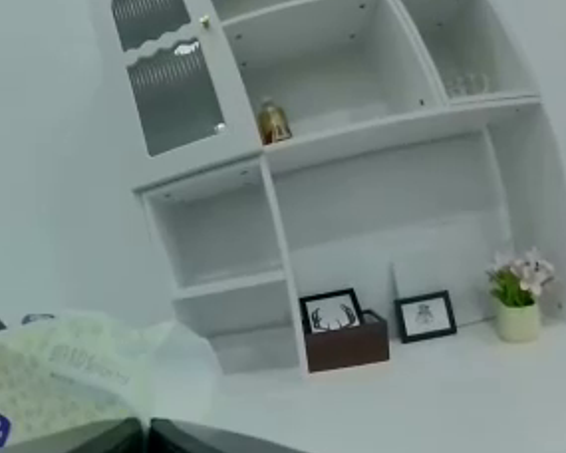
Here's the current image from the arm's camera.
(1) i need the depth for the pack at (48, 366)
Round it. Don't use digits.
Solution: nine centimetres
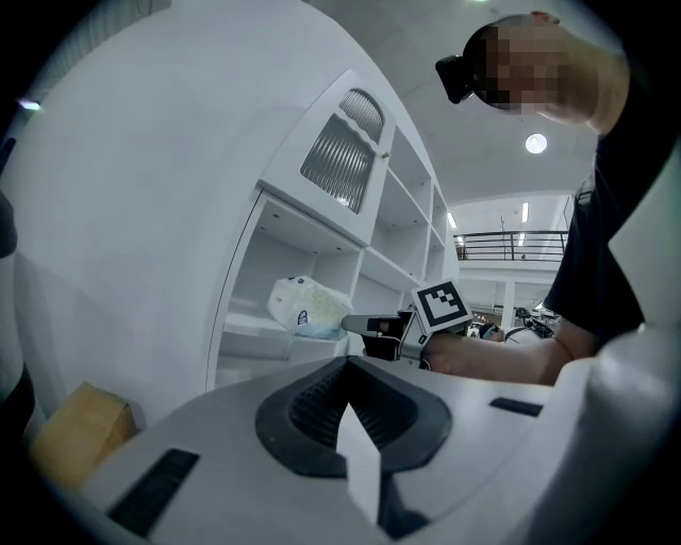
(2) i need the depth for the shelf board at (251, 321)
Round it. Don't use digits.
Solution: twenty-nine centimetres
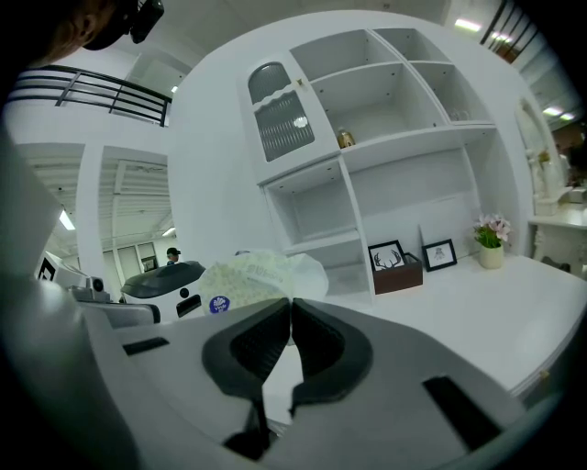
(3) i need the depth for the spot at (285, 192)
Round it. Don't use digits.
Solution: sixty centimetres
